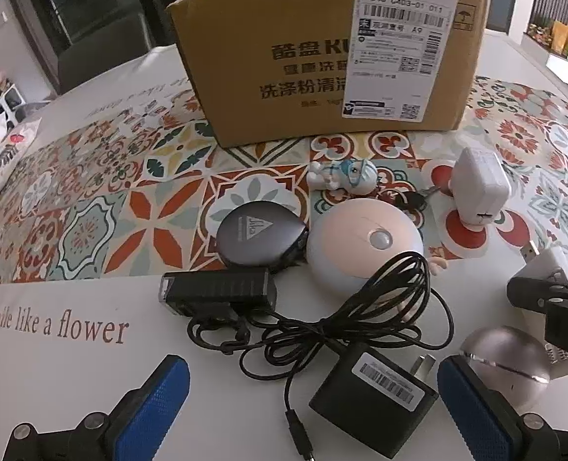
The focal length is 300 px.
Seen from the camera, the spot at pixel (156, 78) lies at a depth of 461 mm.
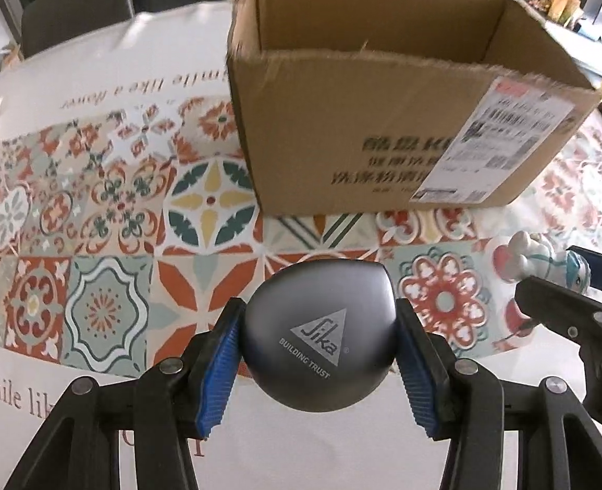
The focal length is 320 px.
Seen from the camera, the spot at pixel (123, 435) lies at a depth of 186 mm.
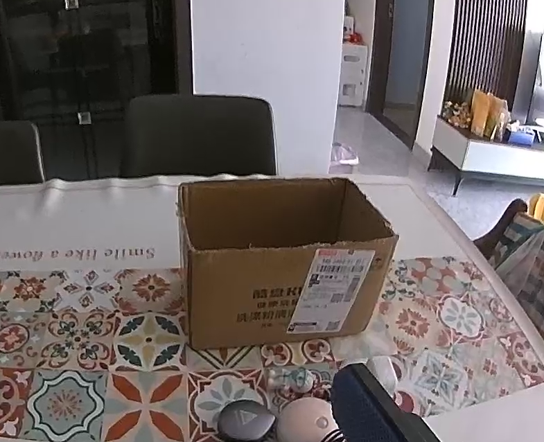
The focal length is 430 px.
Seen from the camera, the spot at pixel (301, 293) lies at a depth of 473 mm.
